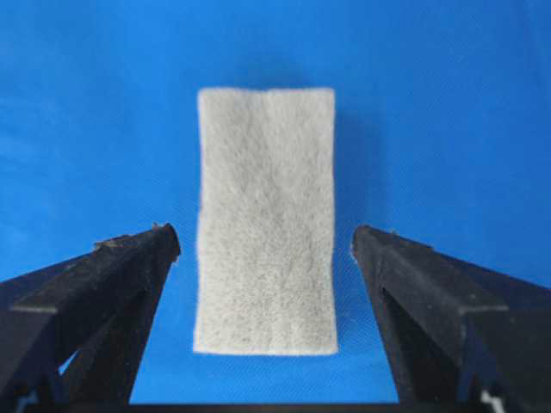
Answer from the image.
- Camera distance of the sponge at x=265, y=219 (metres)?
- Roughly 0.238 m from the viewpoint.
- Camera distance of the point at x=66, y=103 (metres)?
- Roughly 0.271 m from the viewpoint.
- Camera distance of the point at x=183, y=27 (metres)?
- Roughly 0.275 m from the viewpoint.
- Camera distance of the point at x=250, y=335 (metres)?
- Roughly 0.231 m from the viewpoint.
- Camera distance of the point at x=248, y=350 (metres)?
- Roughly 0.230 m from the viewpoint.
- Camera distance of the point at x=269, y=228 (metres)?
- Roughly 0.238 m from the viewpoint.
